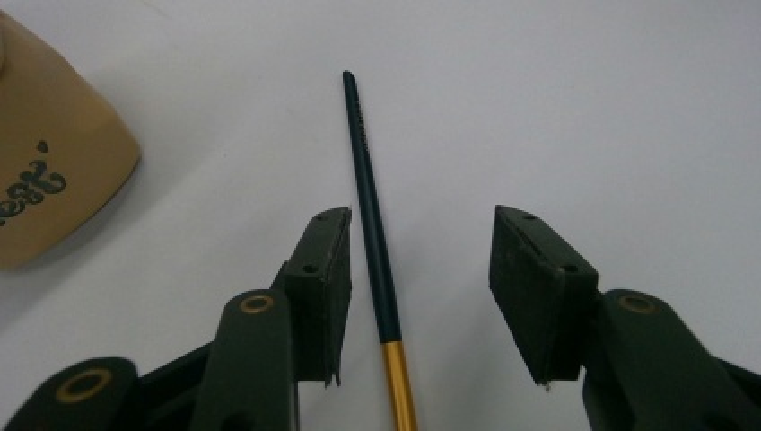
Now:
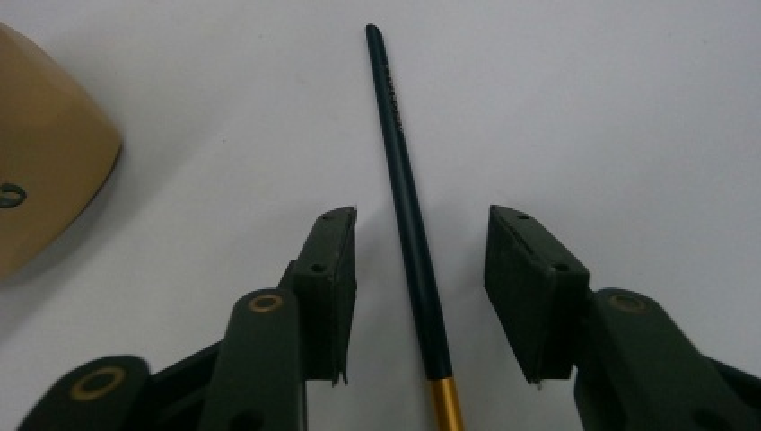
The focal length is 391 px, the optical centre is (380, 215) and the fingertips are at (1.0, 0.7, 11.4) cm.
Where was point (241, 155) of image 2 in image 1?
[239, 167]
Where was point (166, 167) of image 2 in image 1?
[175, 175]
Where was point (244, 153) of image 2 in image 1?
[242, 165]
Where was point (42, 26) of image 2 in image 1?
[86, 63]
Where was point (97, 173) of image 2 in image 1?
[119, 176]
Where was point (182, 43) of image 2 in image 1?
[196, 81]
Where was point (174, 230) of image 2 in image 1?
[179, 226]
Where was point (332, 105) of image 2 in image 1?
[314, 130]
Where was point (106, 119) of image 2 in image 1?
[131, 135]
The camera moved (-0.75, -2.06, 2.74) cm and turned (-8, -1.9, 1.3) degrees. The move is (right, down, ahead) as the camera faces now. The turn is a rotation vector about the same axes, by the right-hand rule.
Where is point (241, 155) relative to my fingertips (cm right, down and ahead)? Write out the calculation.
Same point in image 1: (239, 167)
Lens distortion: small
Without the rotation = (239, 167) rotated by (8, 1.9, -1.3) degrees = (248, 114)
Disparity in y = 114 - 155 = -41 px
Pixels from centre = 114 - 215 = -101 px
Depth = (focal length * move down - pixels from centre * move ahead) / disparity = (391 * (-2.06) - (-101) * 2.74) / (-41) = (-805.46 - (-276.74)) / (-41) = -528.72 / (-41) = 12.9 cm
Right of the camera = (x - centre x) * depth / focal length = (241 - 380) * 12.9 / 391 = -4.6 cm
Down from the camera = (y - centre y) * depth / focal length = (155 - 215) * 12.9 / 391 = -2.0 cm
From the fingertips = (right, down, depth) - fingertips = (-4.6, -2.0, 12.9) - (1.0, 0.7, 11.4) = (-5.6, -2.7, 1.5) cm
Would the fingertips close on that exact spot? no
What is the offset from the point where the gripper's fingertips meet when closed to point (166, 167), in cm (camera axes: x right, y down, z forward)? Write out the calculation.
Same point in image 1: (175, 175)
Lens distortion: small
Without the rotation = (175, 175) rotated by (8, 1.9, -1.3) degrees = (185, 124)
Disparity in y = 124 - 167 = -43 px
Pixels from centre = 124 - 215 = -91 px
Depth = (focal length * move down - pixels from centre * move ahead) / disparity = (391 * (-2.06) - (-91) * 2.74) / (-43) = (-805.46 - (-249.34)) / (-43) = -556.12 / (-43) = 12.9 cm
Right of the camera = (x - centre x) * depth / focal length = (166 - 380) * 12.9 / 391 = -7.1 cm
Down from the camera = (y - centre y) * depth / focal length = (167 - 215) * 12.9 / 391 = -1.6 cm
From the fingertips = (right, down, depth) - fingertips = (-7.1, -1.6, 12.9) - (1.0, 0.7, 11.4) = (-8.1, -2.3, 1.5) cm
Would the fingertips close on that exact spot? no
